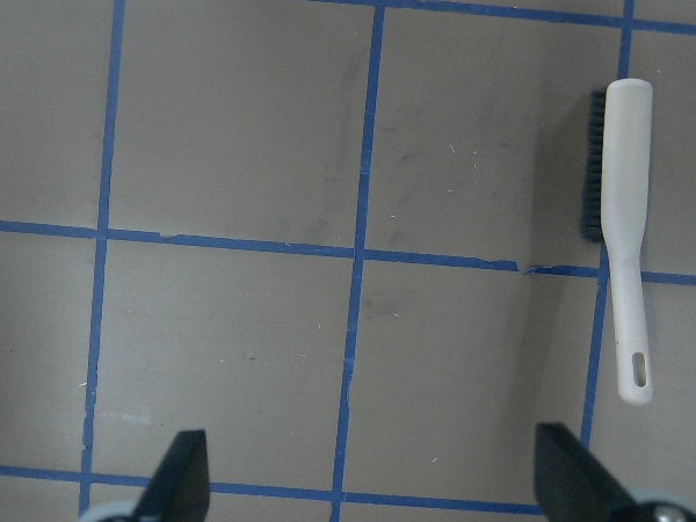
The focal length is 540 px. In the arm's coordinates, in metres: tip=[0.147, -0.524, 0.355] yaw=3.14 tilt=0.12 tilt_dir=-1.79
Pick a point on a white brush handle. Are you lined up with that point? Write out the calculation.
White brush handle: pixel (628, 121)
Going straight down, the gripper lands at: (334, 312)
Gap right in the image: about 0.253 m
Gap up in the image: about 0.161 m
Image right, in the arm's axes = (cos(yaw), sin(yaw)) = (cos(3.14), sin(3.14)) = (-1.000, 0.002)
Image up, in the arm's axes = (-sin(yaw), cos(yaw)) = (-0.002, -1.000)
Move = gap right * image right + gap up * image up = 0.253 * (-1.000, 0.002) + 0.161 * (-0.002, -1.000) = (-0.253, -0.160) m
Goal = tip + move = (0.147, -0.524) + (-0.253, -0.160) = (-0.106, -0.684) m
Length of the move = sqrt((-0.253)^2 + (-0.160)^2) = 0.299 m
Lined up (within 0.02 m)? 0.299 >= 0.02, so no
